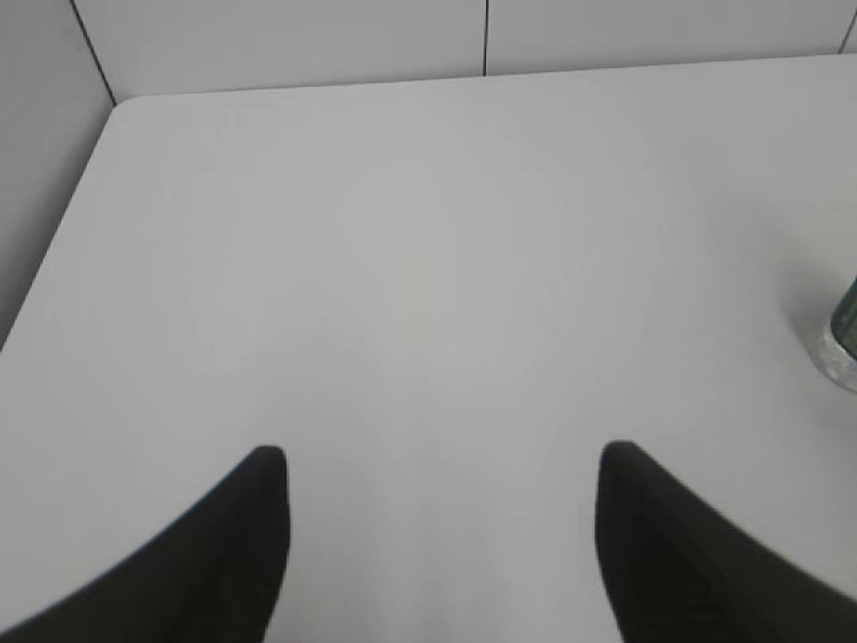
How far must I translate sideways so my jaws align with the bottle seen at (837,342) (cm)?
Right: 25.2 cm.
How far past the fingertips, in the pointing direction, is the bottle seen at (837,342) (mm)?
Around 282 mm.
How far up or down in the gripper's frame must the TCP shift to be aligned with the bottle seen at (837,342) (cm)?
Down: 9.8 cm.
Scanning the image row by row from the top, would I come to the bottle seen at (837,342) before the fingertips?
Yes.
